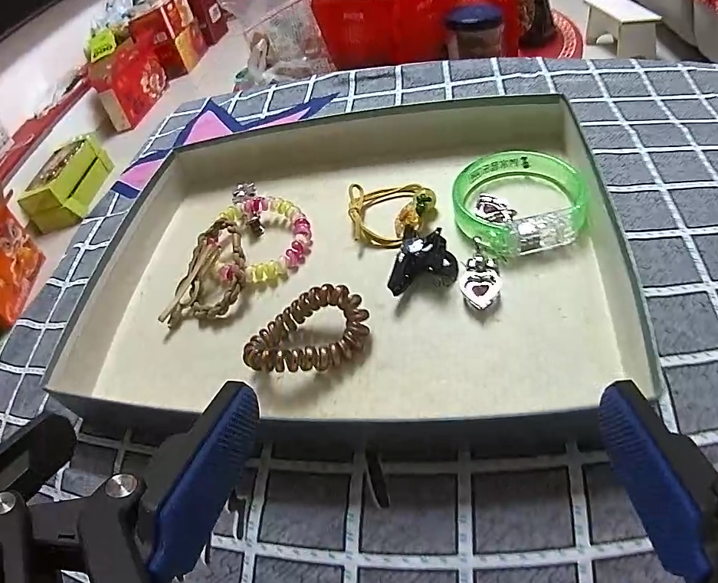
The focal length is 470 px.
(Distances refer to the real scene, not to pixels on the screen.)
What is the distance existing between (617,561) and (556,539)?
0.03 meters

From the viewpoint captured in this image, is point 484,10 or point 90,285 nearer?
point 90,285

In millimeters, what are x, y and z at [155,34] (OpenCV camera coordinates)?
(-1141, -1329, 2081)

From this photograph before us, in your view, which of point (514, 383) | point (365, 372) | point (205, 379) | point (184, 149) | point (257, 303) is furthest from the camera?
point (184, 149)

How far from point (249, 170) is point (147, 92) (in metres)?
2.17

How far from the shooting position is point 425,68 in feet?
1.27

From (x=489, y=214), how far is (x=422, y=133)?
89 millimetres

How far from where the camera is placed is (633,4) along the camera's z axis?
126.8cm

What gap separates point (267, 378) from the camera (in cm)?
22.2

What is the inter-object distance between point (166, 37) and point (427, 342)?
2564 mm

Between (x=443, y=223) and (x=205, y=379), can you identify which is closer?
(x=205, y=379)

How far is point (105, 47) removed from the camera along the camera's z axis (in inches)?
81.03

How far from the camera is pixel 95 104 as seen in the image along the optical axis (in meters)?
1.89

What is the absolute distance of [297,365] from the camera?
8.19 inches

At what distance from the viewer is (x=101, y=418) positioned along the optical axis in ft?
0.72

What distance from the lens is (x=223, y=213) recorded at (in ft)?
0.96

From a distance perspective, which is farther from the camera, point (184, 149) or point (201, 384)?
point (184, 149)

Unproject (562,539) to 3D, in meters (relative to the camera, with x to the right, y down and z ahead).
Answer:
(0.071, 0.093, 0.144)

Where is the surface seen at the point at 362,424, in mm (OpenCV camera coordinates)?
(1, 46, 161)

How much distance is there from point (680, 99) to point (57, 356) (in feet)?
1.55

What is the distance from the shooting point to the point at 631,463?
0.272 feet

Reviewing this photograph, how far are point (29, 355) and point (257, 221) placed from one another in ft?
0.68

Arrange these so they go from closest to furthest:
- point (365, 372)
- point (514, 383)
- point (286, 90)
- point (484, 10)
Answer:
1. point (514, 383)
2. point (365, 372)
3. point (286, 90)
4. point (484, 10)
